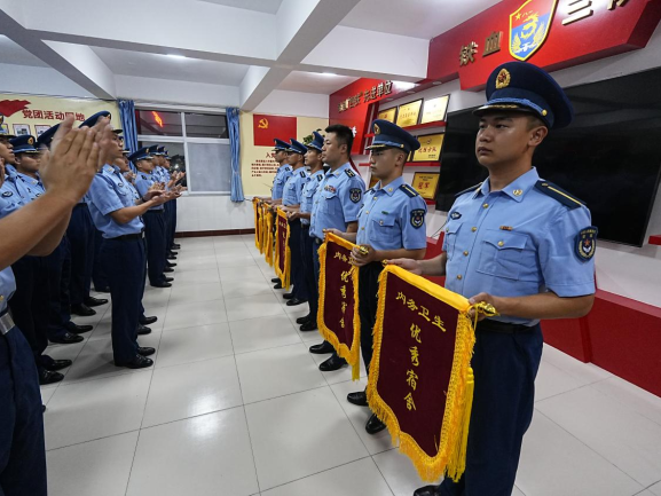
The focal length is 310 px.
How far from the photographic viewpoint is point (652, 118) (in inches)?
83.5

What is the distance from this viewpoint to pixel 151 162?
464 centimetres

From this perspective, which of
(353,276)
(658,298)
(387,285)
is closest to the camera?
(387,285)

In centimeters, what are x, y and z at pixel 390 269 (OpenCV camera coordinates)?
(27, 10, 142)

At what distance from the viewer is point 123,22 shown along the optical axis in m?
2.92

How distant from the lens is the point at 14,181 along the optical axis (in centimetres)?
252

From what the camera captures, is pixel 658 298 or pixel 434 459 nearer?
pixel 434 459

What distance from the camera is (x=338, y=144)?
2583 mm

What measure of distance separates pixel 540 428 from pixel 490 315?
1514 millimetres

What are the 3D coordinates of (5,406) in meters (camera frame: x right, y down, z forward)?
(-0.91, 0.44, 0.81)

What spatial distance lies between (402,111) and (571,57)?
2382mm

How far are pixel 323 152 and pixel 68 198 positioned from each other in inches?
88.1

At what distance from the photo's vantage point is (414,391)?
1334 mm

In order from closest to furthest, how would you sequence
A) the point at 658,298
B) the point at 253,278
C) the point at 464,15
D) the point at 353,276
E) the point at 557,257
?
the point at 557,257, the point at 353,276, the point at 658,298, the point at 464,15, the point at 253,278

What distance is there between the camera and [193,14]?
10.4 ft

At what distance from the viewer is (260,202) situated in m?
5.10

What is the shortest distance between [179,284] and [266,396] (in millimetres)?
2681

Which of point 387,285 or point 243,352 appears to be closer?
point 387,285

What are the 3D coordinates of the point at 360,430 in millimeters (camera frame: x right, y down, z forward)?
(173, 1078, 1818)

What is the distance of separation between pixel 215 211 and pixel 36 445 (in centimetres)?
671

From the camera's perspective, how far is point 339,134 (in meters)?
2.56

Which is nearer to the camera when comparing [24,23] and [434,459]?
[434,459]

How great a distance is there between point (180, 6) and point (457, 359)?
404cm
